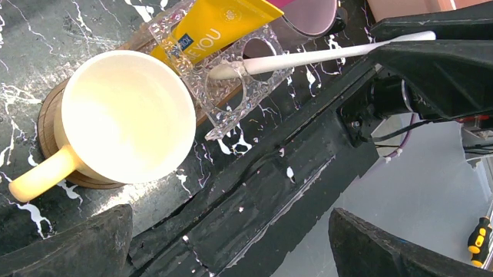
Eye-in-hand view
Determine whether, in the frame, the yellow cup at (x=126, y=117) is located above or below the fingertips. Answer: In the frame, the yellow cup at (x=126, y=117) is above the fingertips.
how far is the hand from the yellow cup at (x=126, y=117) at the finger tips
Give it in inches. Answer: My estimate: 4.1 in.
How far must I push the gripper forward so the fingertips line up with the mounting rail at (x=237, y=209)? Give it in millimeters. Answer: 140 mm.
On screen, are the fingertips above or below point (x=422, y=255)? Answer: In the picture, the fingertips are above point (x=422, y=255).
